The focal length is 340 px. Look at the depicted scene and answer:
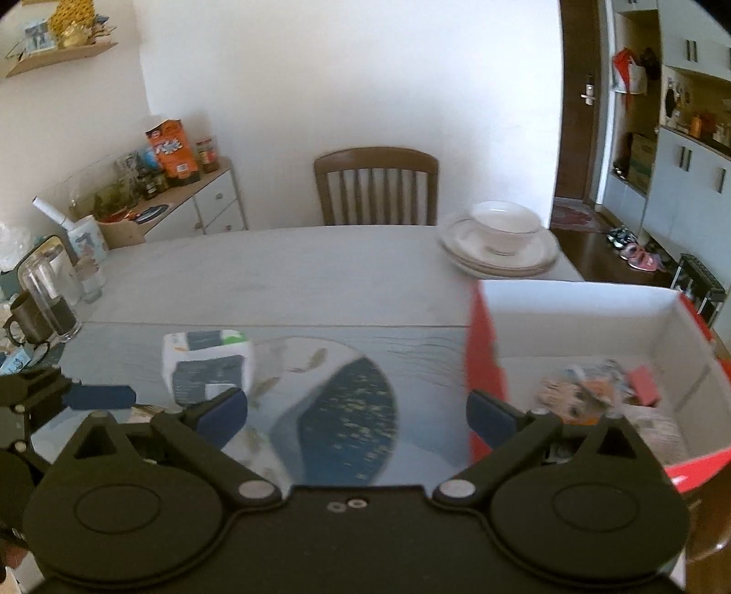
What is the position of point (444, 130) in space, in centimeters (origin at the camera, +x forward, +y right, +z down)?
(107.1, 30.7, -65.2)

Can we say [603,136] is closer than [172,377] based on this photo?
No

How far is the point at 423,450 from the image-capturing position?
0.301 meters

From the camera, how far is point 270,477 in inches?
11.41

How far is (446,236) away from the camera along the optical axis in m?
0.515

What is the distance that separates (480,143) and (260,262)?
0.944 m

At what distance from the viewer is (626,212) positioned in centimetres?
201.6

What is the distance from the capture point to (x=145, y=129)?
1.073 metres

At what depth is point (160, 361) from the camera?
16.74 inches

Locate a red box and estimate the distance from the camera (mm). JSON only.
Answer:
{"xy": [485, 352], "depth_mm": 277}

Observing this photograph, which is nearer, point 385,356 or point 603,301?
point 603,301

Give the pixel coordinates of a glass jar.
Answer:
[46,297]

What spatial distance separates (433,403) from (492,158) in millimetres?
1099

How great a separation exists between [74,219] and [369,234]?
35.25 inches

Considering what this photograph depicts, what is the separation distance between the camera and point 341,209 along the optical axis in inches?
50.51

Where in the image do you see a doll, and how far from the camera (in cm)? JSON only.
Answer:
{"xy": [567, 396], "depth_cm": 28.1}

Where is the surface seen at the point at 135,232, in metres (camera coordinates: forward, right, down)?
(0.763, -0.605, -0.218)

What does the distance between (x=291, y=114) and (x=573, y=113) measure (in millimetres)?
2464

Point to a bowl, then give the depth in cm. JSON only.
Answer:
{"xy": [500, 247], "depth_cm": 47.6}

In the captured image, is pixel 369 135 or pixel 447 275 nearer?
pixel 447 275

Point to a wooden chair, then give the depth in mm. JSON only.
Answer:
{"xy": [376, 185], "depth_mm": 1208}

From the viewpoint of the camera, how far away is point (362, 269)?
1.802 feet

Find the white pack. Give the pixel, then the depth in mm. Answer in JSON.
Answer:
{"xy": [208, 366], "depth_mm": 348}
